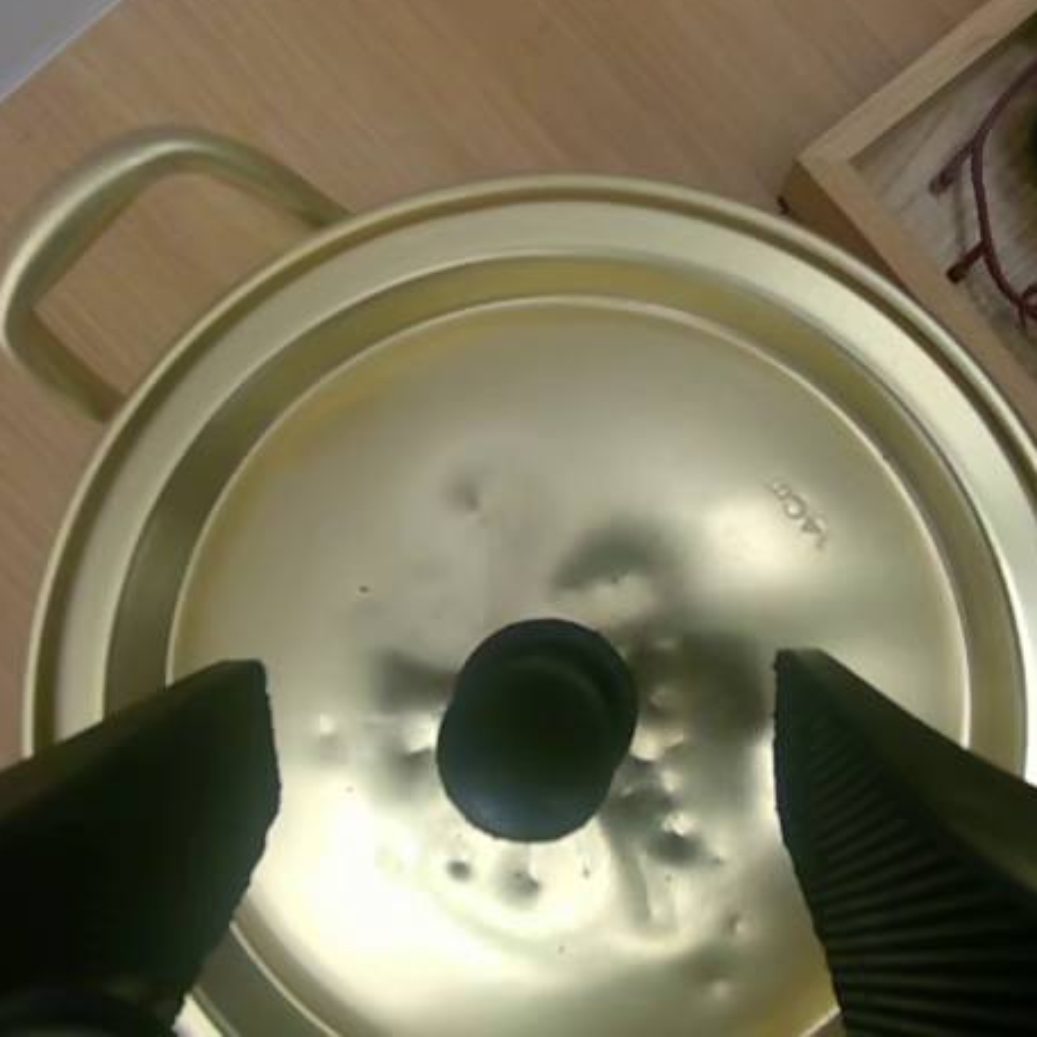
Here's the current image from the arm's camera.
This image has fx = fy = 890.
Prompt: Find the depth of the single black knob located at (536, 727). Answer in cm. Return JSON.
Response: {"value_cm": 11}

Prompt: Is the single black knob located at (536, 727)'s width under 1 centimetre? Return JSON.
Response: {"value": false}

